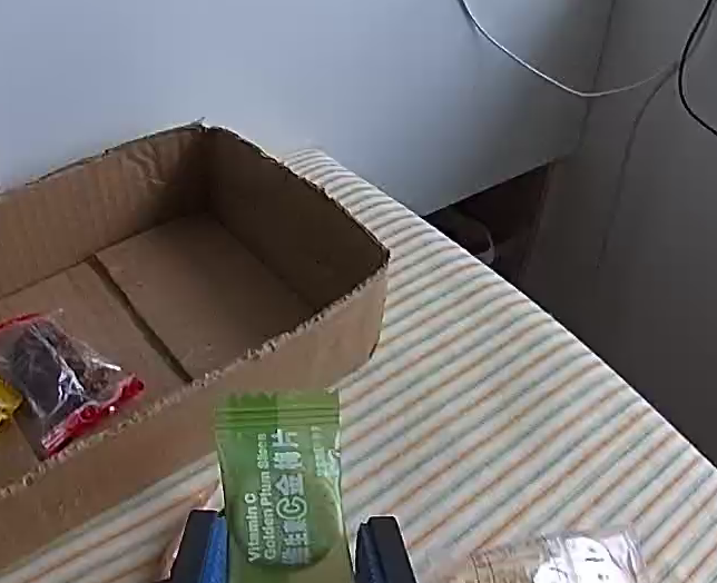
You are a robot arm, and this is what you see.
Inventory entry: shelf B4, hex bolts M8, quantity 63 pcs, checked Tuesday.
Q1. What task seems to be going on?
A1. A gripper seems to be moving small snack packets into or out of an open box.

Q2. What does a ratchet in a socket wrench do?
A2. It lets the handle swing back without turning the fastener the other way.

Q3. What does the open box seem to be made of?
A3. Corrugated cardboard

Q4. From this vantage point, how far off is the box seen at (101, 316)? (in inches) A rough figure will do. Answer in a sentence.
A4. The box seen at (101, 316) is at a depth of 14 inches.

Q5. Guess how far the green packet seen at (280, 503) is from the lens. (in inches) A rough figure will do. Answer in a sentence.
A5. The green packet seen at (280, 503) is at a depth of 5 inches.

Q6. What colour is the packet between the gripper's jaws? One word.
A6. Green

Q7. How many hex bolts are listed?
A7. 63 pcs

